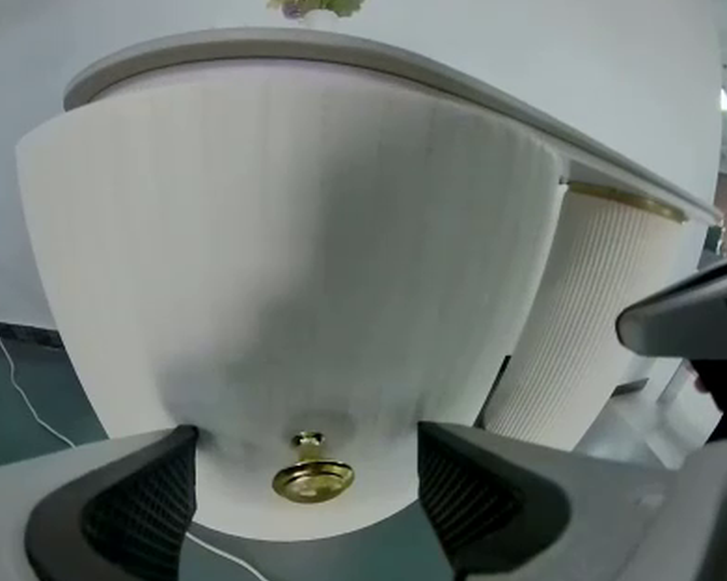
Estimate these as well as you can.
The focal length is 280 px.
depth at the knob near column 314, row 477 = 7.7 centimeters.
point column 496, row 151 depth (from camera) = 7.3 centimeters.
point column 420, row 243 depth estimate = 7.3 centimeters.
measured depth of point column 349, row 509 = 10.4 centimeters.
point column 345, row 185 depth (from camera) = 6.1 centimeters.
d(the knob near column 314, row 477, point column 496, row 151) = 11.0 centimeters.
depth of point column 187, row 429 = 7.1 centimeters.
